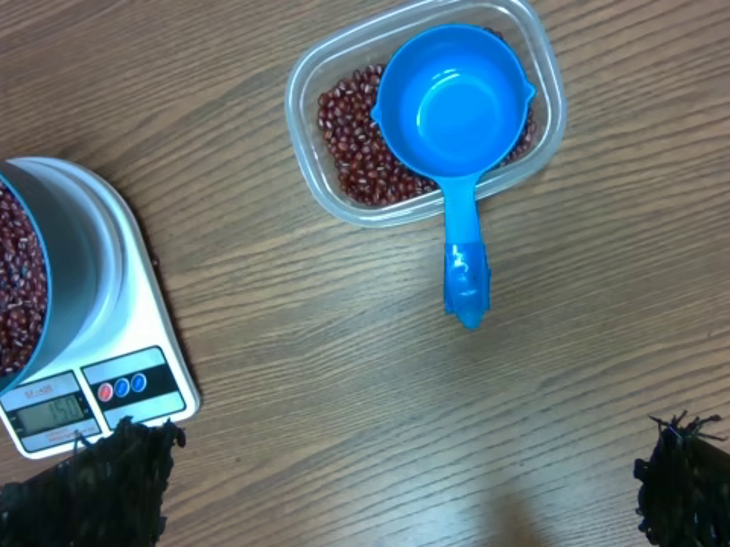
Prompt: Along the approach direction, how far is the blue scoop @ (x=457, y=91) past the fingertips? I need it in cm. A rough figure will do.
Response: 27 cm

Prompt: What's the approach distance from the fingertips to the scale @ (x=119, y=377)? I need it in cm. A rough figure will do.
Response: 23 cm

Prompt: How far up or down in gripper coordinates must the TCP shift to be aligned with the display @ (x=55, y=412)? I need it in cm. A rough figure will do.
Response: down 19 cm

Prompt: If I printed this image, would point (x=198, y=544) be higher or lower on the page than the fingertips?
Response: lower

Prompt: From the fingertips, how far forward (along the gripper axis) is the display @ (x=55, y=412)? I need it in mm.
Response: 226 mm

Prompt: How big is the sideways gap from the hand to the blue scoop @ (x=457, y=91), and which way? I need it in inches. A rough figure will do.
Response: right 1 in

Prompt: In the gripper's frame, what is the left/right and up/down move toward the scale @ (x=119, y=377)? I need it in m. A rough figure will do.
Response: left 0.23 m / down 0.16 m

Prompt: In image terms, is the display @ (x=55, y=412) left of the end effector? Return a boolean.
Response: true

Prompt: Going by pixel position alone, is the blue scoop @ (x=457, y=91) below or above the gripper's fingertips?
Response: above

